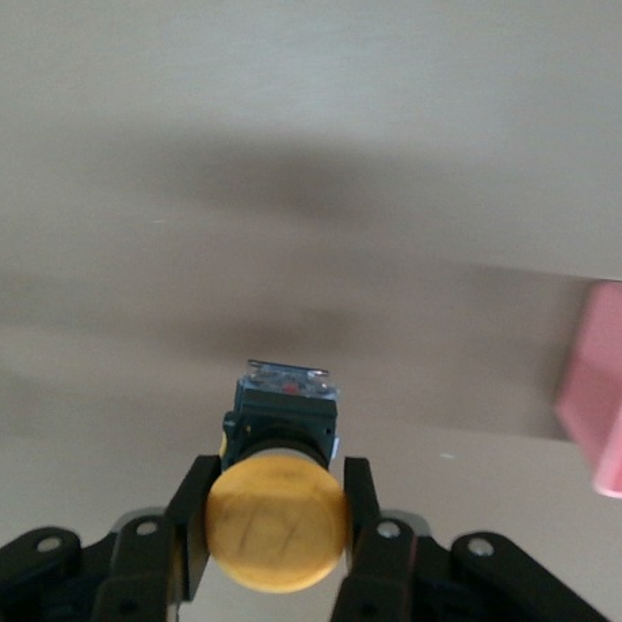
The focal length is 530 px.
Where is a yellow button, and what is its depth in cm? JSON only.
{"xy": [275, 514], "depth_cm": 13.2}
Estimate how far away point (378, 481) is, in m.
0.354
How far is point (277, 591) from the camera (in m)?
0.136
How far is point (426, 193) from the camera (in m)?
0.293
